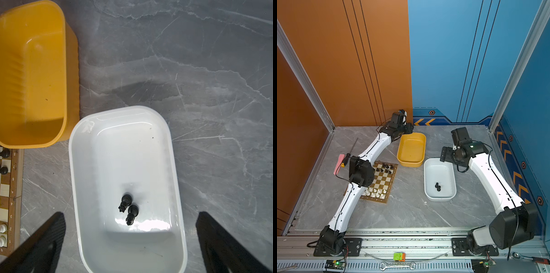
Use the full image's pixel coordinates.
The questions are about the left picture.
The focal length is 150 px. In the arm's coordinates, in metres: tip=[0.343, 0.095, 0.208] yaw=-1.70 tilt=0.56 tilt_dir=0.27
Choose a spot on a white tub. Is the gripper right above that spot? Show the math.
White tub: pixel (73, 170)
Going straight down, the gripper lands at: (153, 165)
Error right in the picture ≈ -0.123 m
Error up in the picture ≈ -0.002 m
Picture right, in the arm's axes = (cos(yaw), sin(yaw)) = (cos(-1.70), sin(-1.70)) = (-0.129, -0.992)
Picture up, in the arm's axes = (-sin(yaw), cos(yaw)) = (0.992, -0.129)
Move = error right * picture right + error up * picture up = -0.123 * (-0.129, -0.992) + (-0.002) * (0.992, -0.129) = (0.014, 0.122) m
Goal = tip + move = (0.343, 0.095) + (0.014, 0.122) = (0.357, 0.217) m
Length of the move = sqrt(0.014^2 + 0.122^2) = 0.123 m
Lined up (within 0.02 m)? 0.123 >= 0.02, so no
